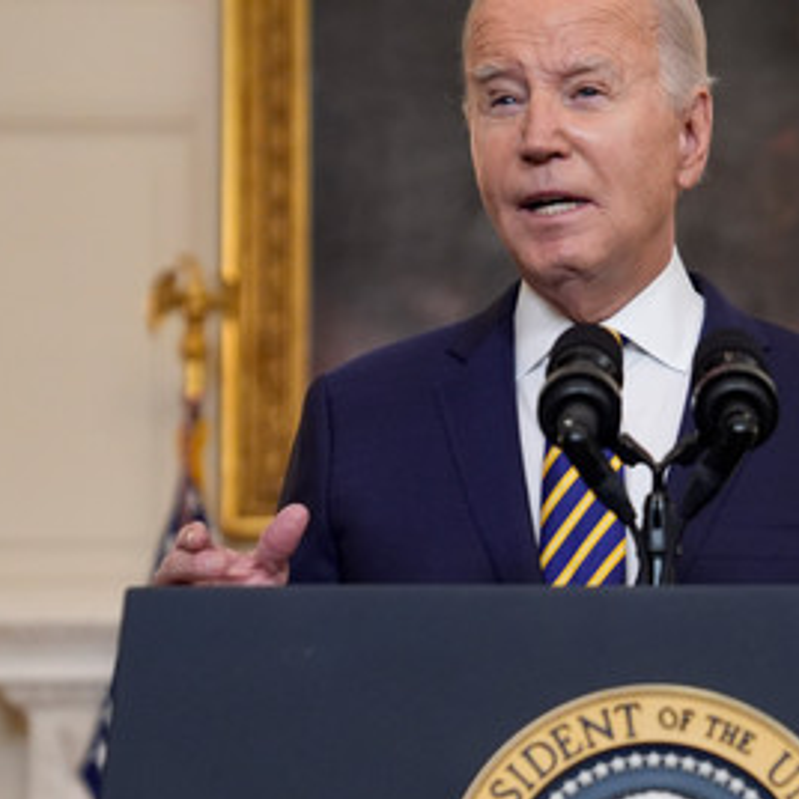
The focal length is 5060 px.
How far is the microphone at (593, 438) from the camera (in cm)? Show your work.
Edge pixels: (603, 327), (619, 521)
Actual size across the view ≈ 14.5 cm
Size in pixels = √((619 − 603)² + (521 − 327)²) = 195 px
Distance from the camera = focal length × actual size / size in pixels = 5060 × 14.5 / 195 = 376.3 cm
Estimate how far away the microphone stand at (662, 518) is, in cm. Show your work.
Edge pixels: (635, 437), (635, 583)
Actual size across the view ≈ 10.7 cm
Size in pixels = 583 − 437 = 146 px
Distance from the camera = focal length × actual size / size in pixels = 5060 × 10.7 / 146 = 370.8 cm
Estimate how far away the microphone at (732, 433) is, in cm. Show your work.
Edge pixels: (728, 328), (688, 523)
Actual size across the view ≈ 14.9 cm
Size in pixels = √((728 − 688)² + (523 − 328)²) = 199 px
Distance from the camera = focal length × actual size / size in pixels = 5060 × 14.9 / 199 = 378.9 cm
